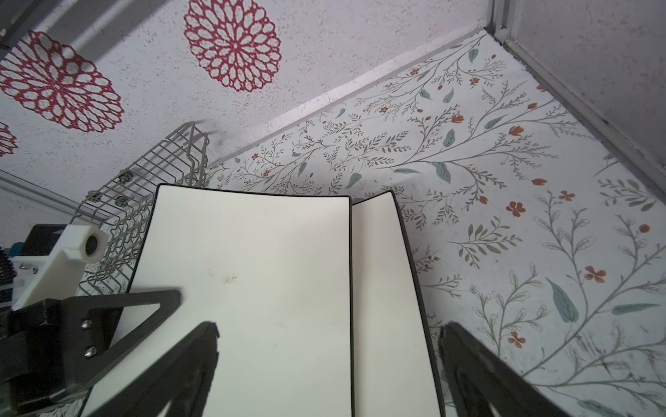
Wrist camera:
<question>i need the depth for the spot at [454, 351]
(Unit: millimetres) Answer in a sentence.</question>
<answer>The spot at [454, 351] appears at a camera distance of 84 millimetres.</answer>
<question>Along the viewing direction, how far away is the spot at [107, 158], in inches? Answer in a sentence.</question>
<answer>From the viewpoint of this photo, the spot at [107, 158] is 24.2 inches away.</answer>
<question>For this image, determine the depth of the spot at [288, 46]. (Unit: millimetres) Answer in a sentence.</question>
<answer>The spot at [288, 46] appears at a camera distance of 454 millimetres.</answer>
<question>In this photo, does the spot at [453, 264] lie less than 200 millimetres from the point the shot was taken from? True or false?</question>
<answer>False.</answer>
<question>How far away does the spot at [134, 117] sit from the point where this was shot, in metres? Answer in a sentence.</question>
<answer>The z-distance from the camera to the spot at [134, 117] is 0.536 metres.</answer>
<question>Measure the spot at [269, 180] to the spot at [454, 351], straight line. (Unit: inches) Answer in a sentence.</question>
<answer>The distance of the spot at [269, 180] from the spot at [454, 351] is about 17.1 inches.</answer>
